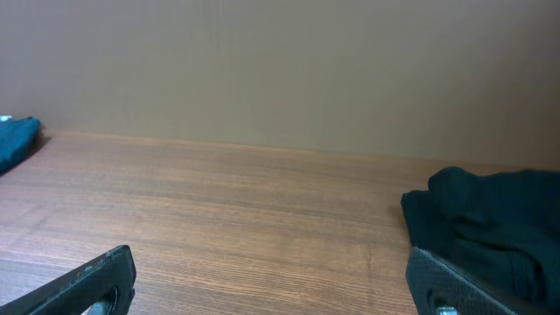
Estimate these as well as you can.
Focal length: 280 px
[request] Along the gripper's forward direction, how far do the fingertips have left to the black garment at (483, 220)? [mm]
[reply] 182 mm from the fingertips.
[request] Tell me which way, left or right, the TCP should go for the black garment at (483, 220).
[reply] Right for the black garment at (483, 220).
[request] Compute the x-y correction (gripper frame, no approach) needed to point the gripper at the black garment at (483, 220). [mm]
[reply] The gripper should go 225 mm to the right and 120 mm down.
